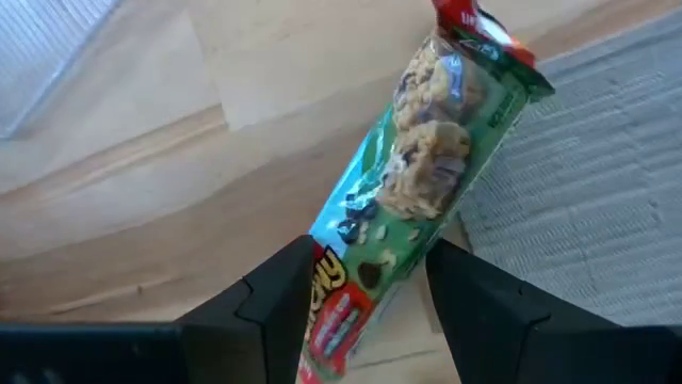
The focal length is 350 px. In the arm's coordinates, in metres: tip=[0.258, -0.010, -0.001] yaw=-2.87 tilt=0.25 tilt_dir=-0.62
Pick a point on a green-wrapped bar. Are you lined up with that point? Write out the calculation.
Green-wrapped bar: pixel (427, 182)
Where the gripper would land: (375, 254)
Offset right in the image ~ 0.014 m
Offset up in the image ~ 0.025 m
Image right, in the arm's axes = (cos(yaw), sin(yaw)) = (cos(-2.87), sin(-2.87)) = (-0.963, -0.268)
Image up, in the arm's axes = (-sin(yaw), cos(yaw)) = (0.268, -0.963)
Move = offset right * image right + offset up * image up = 0.014 * (-0.963, -0.268) + 0.025 * (0.268, -0.963) = (-0.007, -0.028) m
New position = tip + move = (0.258, -0.010) + (-0.007, -0.028) = (0.251, -0.038) m
Distance to move = sqrt((-0.007)**2 + (-0.028)**2) = 0.029 m
Lined up (within 0.02 m)? 0.029 >= 0.02, so no
